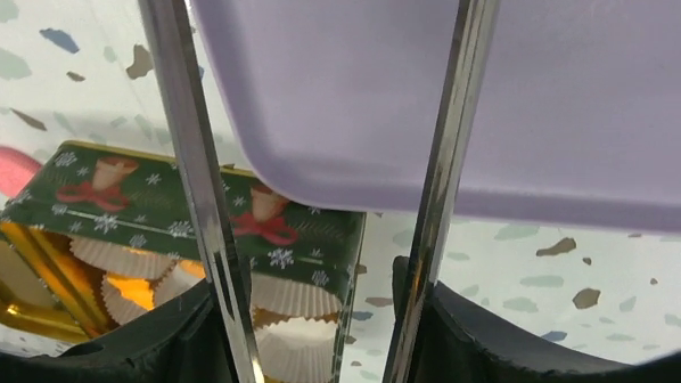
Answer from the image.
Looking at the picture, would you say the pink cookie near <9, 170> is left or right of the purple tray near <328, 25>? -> left
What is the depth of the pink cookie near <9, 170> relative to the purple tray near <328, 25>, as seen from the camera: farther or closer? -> farther
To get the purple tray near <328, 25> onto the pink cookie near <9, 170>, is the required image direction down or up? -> down
